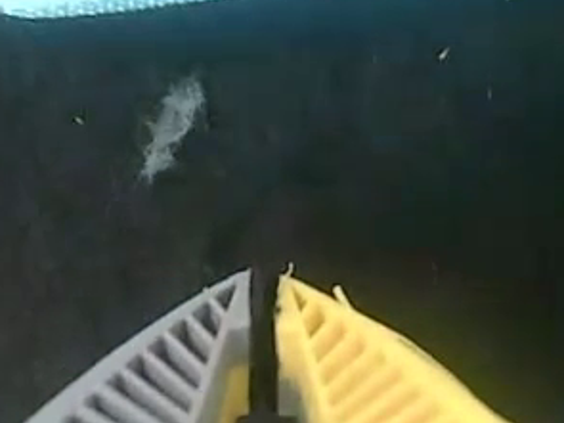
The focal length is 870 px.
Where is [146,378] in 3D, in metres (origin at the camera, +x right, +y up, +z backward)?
(-0.017, -0.020, -0.110)

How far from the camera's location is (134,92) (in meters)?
0.149

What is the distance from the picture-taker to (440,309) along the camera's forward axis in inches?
5.47

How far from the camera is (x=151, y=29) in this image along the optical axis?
14.9 centimetres

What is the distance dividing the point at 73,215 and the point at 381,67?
5.7 cm

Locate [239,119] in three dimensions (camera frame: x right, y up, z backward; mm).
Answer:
(-7, 15, -146)

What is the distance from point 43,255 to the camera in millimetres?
150

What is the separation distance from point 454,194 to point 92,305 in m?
0.062

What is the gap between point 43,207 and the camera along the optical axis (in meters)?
0.151

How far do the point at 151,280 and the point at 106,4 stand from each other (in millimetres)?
45

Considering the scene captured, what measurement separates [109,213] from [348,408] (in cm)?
6.3

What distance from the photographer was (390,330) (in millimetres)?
140

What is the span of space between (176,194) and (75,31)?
1.31 inches

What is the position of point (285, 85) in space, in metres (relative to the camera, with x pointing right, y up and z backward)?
(0.001, 0.021, -0.145)

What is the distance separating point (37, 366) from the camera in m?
0.149

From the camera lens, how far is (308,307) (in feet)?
0.397

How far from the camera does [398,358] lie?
4.23 inches

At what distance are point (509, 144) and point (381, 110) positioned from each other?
0.85 inches
